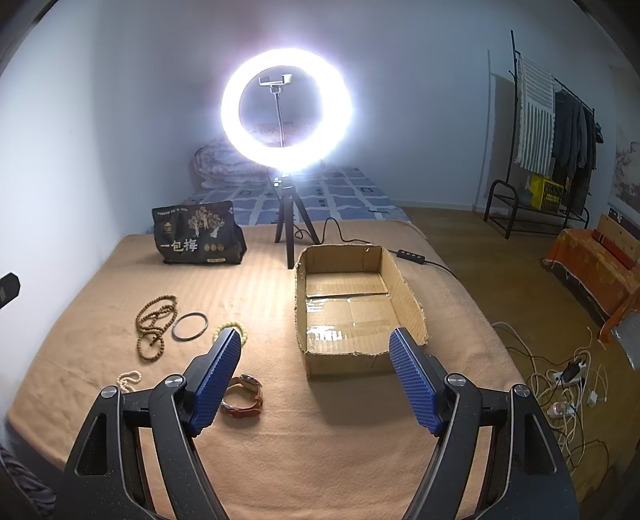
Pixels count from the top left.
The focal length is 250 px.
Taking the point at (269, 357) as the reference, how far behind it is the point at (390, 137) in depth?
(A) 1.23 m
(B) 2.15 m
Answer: (A) 1.23 m
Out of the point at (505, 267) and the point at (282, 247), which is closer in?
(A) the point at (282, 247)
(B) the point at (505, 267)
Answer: (A) the point at (282, 247)
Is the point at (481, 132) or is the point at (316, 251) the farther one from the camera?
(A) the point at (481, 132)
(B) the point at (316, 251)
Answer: (A) the point at (481, 132)
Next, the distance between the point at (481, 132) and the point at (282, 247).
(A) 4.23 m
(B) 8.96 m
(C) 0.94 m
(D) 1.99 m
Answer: (D) 1.99 m
